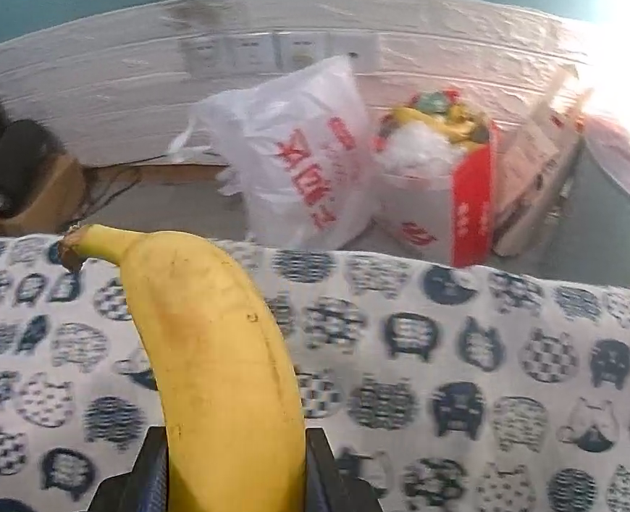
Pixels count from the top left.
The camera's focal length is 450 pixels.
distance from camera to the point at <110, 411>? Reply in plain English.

The point at <110, 411> sits about 254 millimeters away.

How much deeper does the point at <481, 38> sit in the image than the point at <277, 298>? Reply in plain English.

341 millimeters farther.

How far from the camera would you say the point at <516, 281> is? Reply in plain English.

Close to 289 millimeters.

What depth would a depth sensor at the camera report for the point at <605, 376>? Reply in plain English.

Close to 255 millimeters.

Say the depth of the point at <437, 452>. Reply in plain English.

Somewhere near 245 millimeters.

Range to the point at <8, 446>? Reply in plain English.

Looks like 223 millimeters.

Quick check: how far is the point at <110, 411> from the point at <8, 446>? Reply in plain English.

It comes to 79 millimeters.

